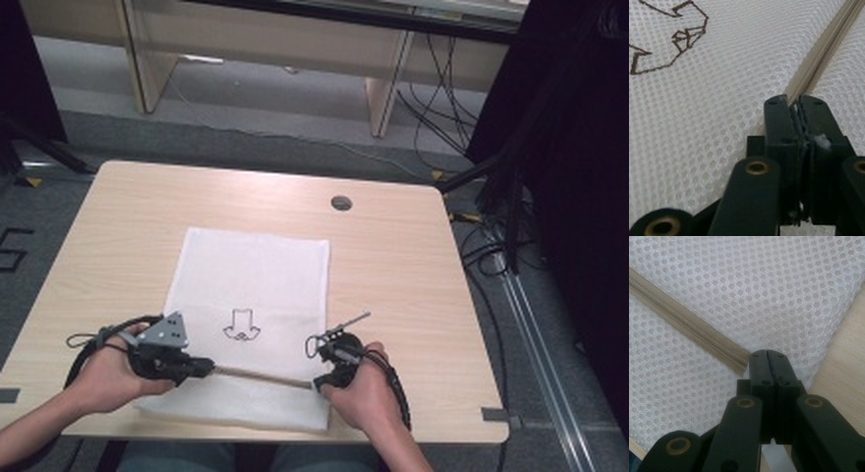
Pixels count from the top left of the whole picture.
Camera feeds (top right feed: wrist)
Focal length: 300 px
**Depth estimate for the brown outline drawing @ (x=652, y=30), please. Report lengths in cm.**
It's 17.9 cm away.

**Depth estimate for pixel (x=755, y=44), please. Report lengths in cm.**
Maybe 17.9 cm.

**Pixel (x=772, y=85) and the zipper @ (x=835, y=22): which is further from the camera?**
Farther: the zipper @ (x=835, y=22)

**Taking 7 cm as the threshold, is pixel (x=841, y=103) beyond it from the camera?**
yes

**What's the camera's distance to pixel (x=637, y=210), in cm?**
It's roughly 12.3 cm from the lens.

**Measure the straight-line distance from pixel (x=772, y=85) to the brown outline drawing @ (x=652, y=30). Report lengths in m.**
Best guess: 0.080 m.

